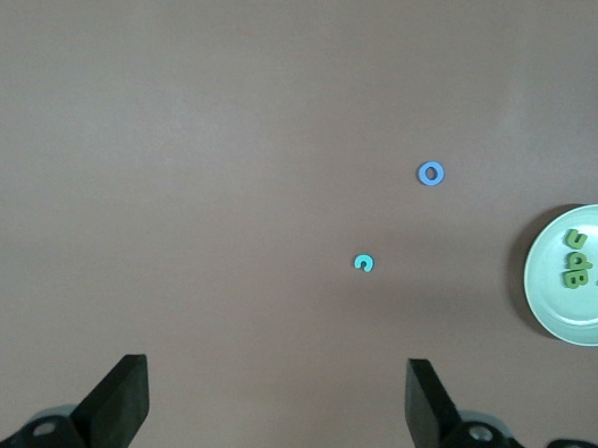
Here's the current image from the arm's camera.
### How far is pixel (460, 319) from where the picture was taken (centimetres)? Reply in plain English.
The camera sees pixel (460, 319) at a depth of 62.6 cm.

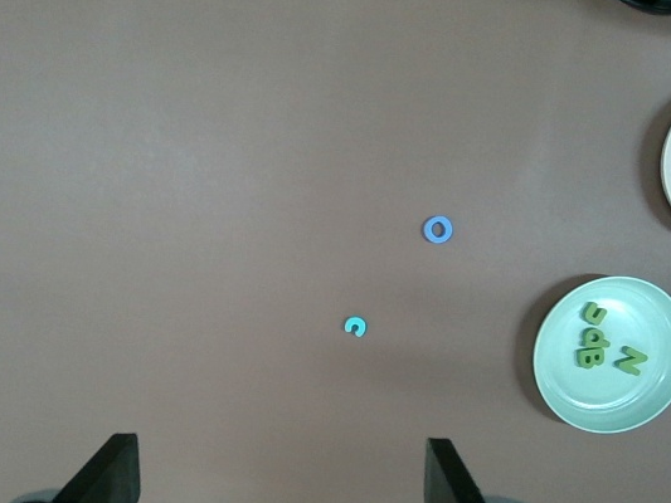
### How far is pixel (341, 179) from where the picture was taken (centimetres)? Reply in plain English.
The camera sees pixel (341, 179) at a depth of 59.0 cm.

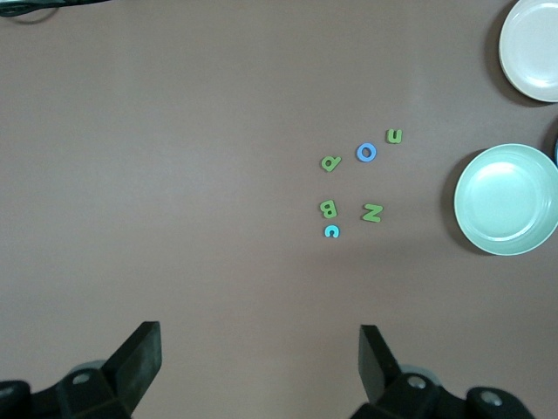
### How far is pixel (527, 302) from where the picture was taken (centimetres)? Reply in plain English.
The camera sees pixel (527, 302) at a depth of 63.0 cm.

